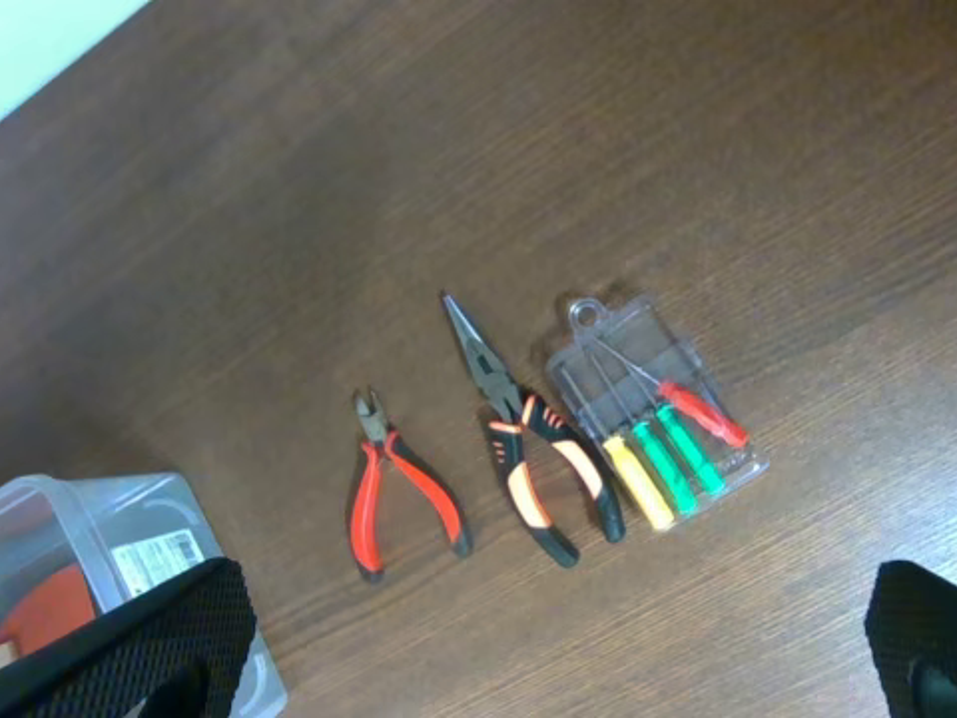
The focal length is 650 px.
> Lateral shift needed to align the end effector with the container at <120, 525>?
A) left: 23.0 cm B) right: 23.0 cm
A) left: 23.0 cm
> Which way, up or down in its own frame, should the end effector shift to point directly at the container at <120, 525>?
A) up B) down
B) down
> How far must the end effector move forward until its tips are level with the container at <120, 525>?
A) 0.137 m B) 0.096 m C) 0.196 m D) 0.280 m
C) 0.196 m
